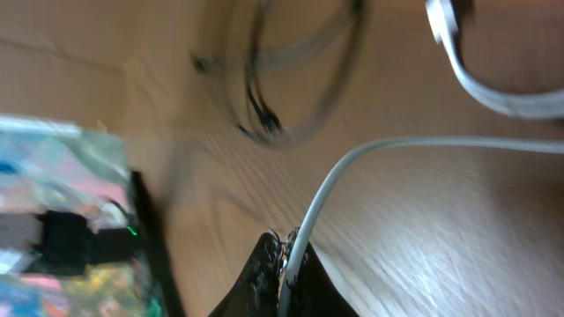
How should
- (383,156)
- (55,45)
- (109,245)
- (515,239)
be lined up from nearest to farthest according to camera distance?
(515,239) → (383,156) → (109,245) → (55,45)

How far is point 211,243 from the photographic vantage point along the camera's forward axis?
0.32 meters

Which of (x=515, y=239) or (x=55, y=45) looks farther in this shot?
(x=55, y=45)

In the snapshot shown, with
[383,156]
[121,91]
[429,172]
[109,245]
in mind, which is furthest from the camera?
[121,91]

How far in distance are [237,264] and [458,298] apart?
0.634 ft

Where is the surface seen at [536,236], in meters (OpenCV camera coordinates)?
(0.096, 0.030, 0.106)

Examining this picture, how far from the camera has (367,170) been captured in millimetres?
167

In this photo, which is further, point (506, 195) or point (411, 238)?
point (411, 238)

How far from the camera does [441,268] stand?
0.13 metres

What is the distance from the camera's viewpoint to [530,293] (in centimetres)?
10.6

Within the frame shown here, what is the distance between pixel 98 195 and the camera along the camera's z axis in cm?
100.0

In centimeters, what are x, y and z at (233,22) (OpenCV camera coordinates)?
(-5.2, -15.3, 32.4)

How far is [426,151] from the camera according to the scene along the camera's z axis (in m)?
0.14

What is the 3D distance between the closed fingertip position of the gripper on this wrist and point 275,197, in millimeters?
139

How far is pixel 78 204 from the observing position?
985 millimetres

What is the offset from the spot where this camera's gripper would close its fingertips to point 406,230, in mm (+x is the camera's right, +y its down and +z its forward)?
(65, 3, 51)

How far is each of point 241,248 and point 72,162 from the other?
2.942 ft

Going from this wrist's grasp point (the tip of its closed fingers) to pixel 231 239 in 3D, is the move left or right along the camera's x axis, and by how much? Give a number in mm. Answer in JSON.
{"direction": "left", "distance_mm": 48}

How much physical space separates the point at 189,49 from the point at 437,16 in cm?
37.4

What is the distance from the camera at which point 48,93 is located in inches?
30.70

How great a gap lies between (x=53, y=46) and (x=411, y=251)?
0.94 meters

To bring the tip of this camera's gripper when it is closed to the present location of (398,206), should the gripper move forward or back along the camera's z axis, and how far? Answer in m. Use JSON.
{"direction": "forward", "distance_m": 0.055}

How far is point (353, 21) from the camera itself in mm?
185

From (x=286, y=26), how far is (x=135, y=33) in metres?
0.75

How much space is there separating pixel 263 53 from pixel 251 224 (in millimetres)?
159

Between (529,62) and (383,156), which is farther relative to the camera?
(383,156)

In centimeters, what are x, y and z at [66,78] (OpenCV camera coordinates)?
(-58.9, -21.7, 78.3)
